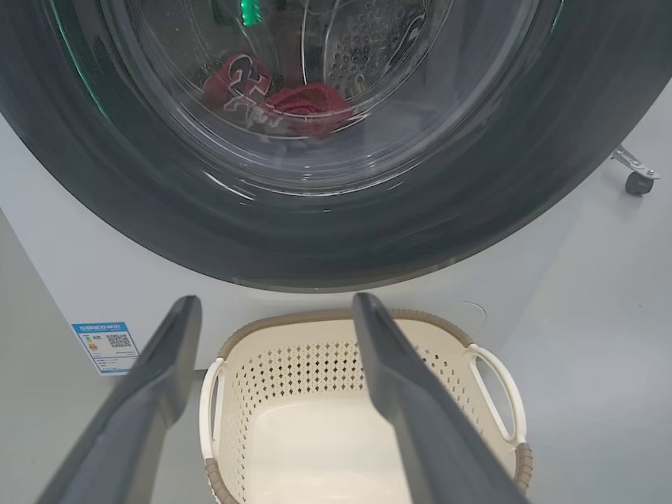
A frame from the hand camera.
<question>please estimate depth for the clothes near x=286, y=106
Use a full sentence.</question>
<answer>The clothes near x=286, y=106 is at a depth of 378 mm.</answer>
<question>Estimate, in the real 3D scene, the distance from the spot at pixel x=386, y=253 to the washing machine near x=56, y=269. Use a full sentence.</question>
<answer>Measured point to point, the spot at pixel x=386, y=253 and the washing machine near x=56, y=269 are 313 mm apart.</answer>
<question>Depth ordering question: the spot at pixel x=643, y=448 in front of the spot at pixel x=238, y=309 relative to the camera? Write 1 for yes and 0 for no.</question>
<answer>0</answer>
<question>Point to the drum.</question>
<answer>x=373, y=39</answer>
